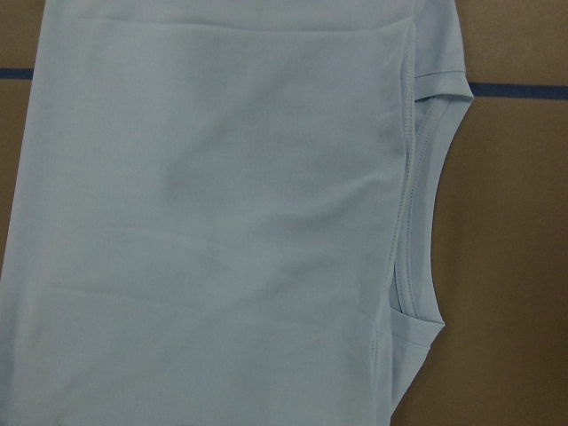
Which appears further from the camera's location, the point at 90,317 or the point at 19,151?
the point at 19,151

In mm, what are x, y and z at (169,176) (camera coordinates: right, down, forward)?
(-94, -29, 334)

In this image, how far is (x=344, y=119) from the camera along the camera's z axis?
12.19 inches

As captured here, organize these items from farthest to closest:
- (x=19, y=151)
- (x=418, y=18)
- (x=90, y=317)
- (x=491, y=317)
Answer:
1. (x=19, y=151)
2. (x=90, y=317)
3. (x=418, y=18)
4. (x=491, y=317)

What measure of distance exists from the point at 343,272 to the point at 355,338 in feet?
0.16

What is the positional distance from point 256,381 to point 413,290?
13.4 centimetres

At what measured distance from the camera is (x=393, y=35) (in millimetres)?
307

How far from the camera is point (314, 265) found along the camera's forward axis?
0.31 metres

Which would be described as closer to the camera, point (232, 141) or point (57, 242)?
point (232, 141)

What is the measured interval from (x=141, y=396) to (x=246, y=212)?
0.17m

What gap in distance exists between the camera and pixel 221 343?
31.7 centimetres

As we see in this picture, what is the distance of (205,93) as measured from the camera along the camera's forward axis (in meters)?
0.33

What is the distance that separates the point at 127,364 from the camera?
1.079 ft

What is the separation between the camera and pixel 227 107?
32.9 cm

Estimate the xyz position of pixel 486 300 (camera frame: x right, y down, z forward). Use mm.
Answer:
(139, 61, 283)

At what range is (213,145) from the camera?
329 millimetres

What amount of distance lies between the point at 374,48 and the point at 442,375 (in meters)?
0.24

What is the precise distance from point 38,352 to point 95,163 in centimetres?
16.7

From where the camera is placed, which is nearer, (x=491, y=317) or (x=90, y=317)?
(x=491, y=317)

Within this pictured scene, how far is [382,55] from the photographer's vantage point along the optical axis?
30.7 centimetres

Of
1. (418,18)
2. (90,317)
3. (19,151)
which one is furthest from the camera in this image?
(19,151)

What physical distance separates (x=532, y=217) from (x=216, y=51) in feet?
0.88

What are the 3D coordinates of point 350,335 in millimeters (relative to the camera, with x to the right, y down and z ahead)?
(47, 89, 297)
